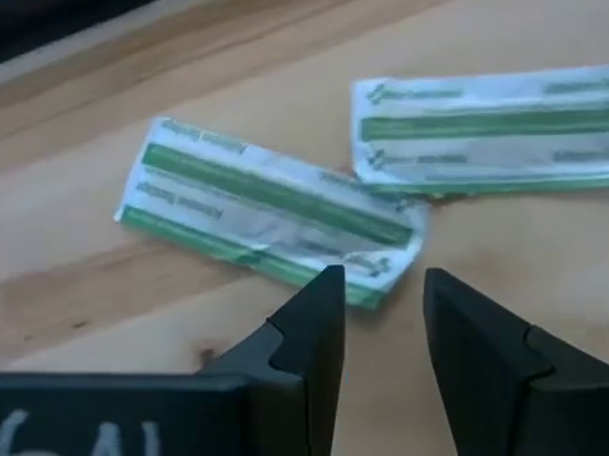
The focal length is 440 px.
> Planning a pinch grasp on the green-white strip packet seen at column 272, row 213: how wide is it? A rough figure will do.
0.04 metres
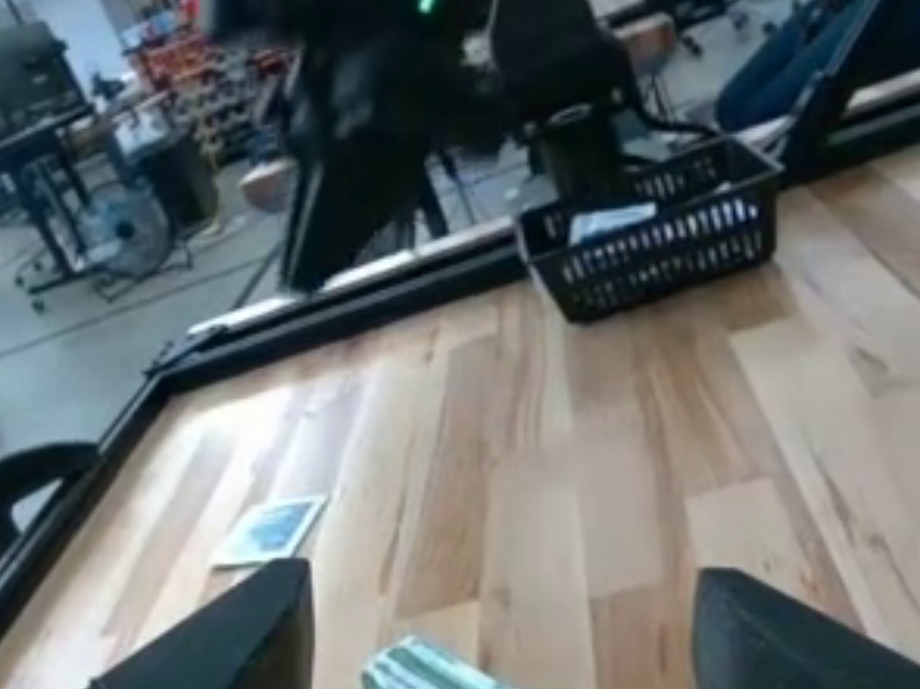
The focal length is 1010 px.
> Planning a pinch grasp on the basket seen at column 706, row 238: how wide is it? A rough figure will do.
0.15 metres
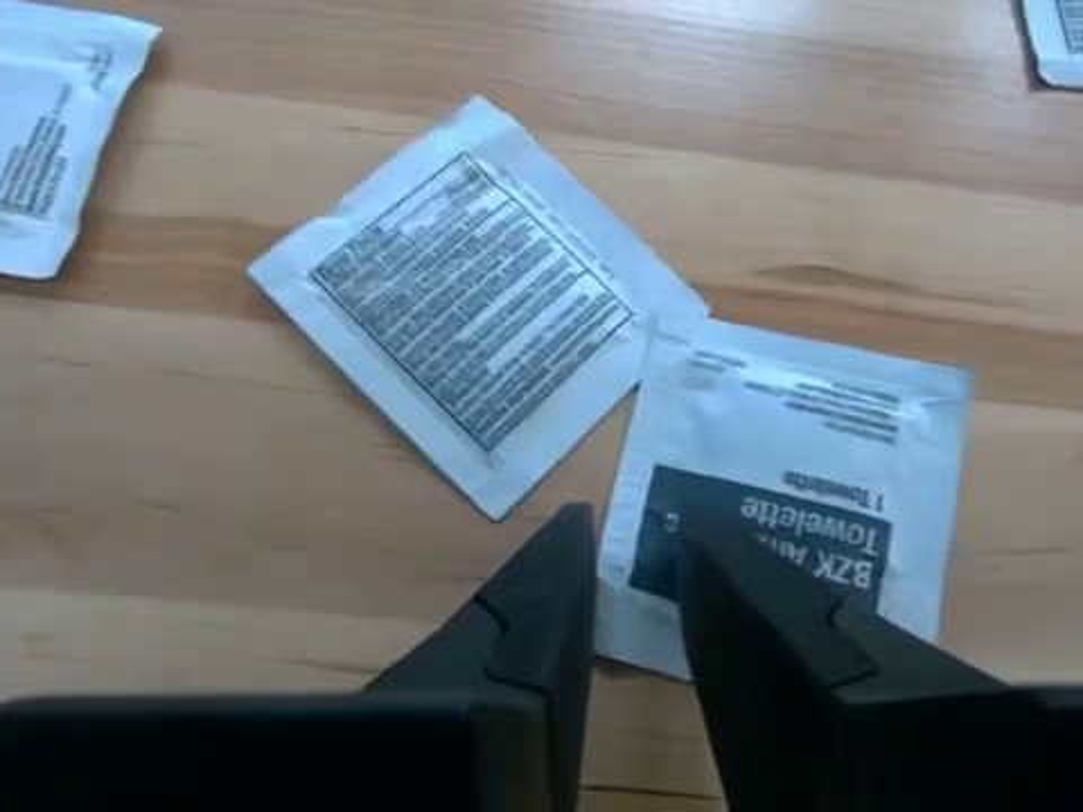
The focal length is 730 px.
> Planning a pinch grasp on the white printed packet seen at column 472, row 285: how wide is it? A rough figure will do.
0.05 metres
